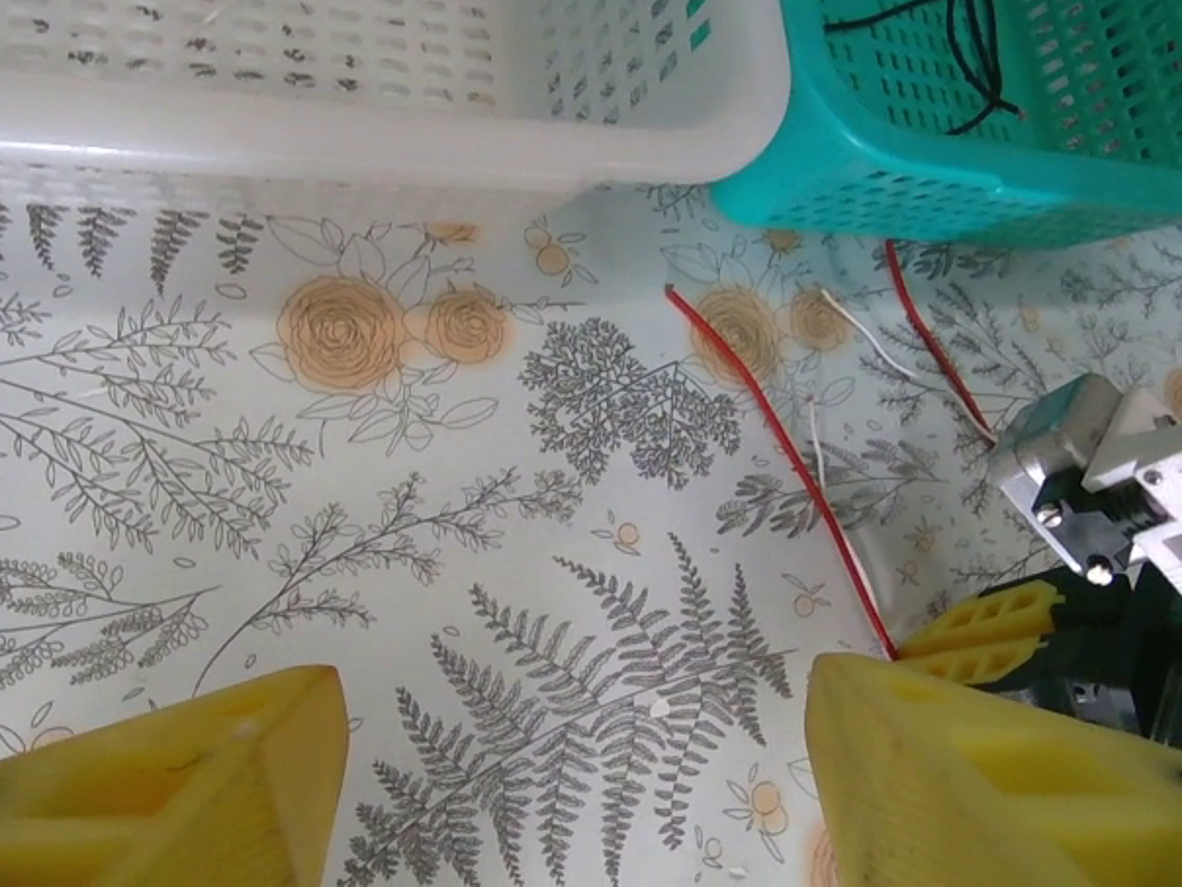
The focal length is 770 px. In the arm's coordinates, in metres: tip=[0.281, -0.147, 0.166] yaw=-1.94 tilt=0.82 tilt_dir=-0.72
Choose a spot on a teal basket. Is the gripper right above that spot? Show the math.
Teal basket: pixel (862, 161)
Going straight down, the gripper lands at: (406, 674)
Error right in the picture ≈ 0.109 m
Error up in the picture ≈ 0.137 m
Picture right, in the arm's axes = (cos(yaw), sin(yaw)) = (cos(-1.94), sin(-1.94)) = (-0.361, -0.933)
Picture up, in the arm's axes = (-sin(yaw), cos(yaw)) = (0.933, -0.361)
Move = error right · picture right + error up · picture up = 0.109 · (-0.361, -0.933) + 0.137 · (0.933, -0.361) = (0.088, -0.151) m
Target = tip + move = (0.281, -0.147) + (0.088, -0.151) = (0.369, -0.298) m
Distance to move = √(0.088² + (-0.151)²) = 0.175 m
Lined up (within 0.02 m)? 0.175 ≥ 0.02, so no
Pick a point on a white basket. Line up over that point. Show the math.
White basket: pixel (431, 83)
Going straight down, the gripper lands at: (406, 674)
Error right in the picture ≈ -0.002 m
Error up in the picture ≈ 0.204 m
Picture right, in the arm's axes = (cos(yaw), sin(yaw)) = (cos(-1.94), sin(-1.94)) = (-0.361, -0.933)
Picture up, in the arm's axes = (-sin(yaw), cos(yaw)) = (0.933, -0.361)
Move = error right · picture right + error up · picture up = -0.002 · (-0.361, -0.933) + 0.204 · (0.933, -0.361) = (0.191, -0.072) m
Target = tip + move = (0.281, -0.147) + (0.191, -0.072) = (0.472, -0.219) m
Distance to move = √(0.191² + (-0.072)²) = 0.204 m
Lined up to begin with (within 0.02 m)? 0.204 ≥ 0.02, so no
